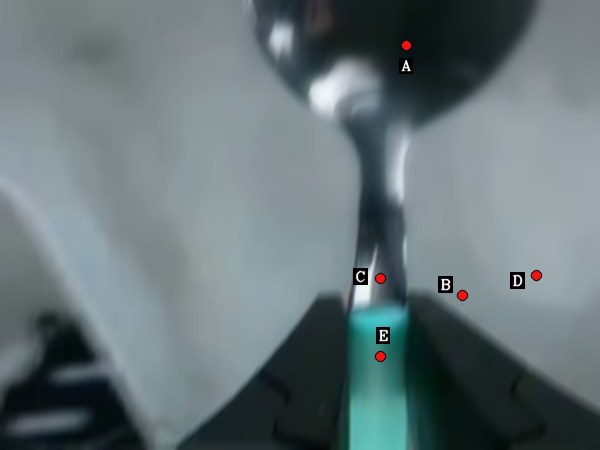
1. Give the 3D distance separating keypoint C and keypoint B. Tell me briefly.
My estimate is 92 mm.
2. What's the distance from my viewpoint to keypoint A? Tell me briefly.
Depth: 86 mm.
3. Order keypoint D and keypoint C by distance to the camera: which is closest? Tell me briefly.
That's keypoint C.
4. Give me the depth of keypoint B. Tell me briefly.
The camera is 180 mm from keypoint B.
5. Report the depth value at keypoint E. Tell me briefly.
Depth: 90 mm.
